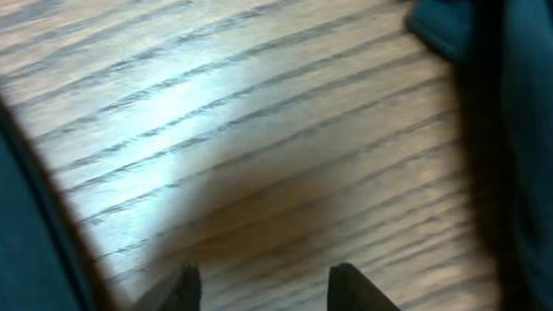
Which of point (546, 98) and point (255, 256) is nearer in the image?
point (546, 98)

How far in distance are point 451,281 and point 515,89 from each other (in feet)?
0.22

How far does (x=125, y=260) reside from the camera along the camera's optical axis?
12.0 centimetres

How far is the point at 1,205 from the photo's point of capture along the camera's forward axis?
0.12 meters

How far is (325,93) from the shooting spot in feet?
0.42

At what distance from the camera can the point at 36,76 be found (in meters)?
0.12

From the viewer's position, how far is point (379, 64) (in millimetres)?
130

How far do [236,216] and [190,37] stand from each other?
58mm

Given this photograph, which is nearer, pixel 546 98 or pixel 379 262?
pixel 546 98

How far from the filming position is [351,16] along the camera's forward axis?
0.13m

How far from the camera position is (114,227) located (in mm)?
120

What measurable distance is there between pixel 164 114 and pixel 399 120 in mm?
75

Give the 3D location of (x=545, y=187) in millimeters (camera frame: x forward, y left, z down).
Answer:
(93, -61, 7)

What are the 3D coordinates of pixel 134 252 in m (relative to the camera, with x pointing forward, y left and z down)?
(0.120, 0.043, 0.030)

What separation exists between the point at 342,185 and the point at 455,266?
0.05 m

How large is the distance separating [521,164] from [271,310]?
0.266ft

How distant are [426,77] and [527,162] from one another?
0.151 ft

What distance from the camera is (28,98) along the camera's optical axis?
11.7 cm

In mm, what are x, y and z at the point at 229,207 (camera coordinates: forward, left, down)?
(124, 15, 16)

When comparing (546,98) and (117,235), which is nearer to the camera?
(546,98)

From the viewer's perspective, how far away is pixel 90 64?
11.9cm
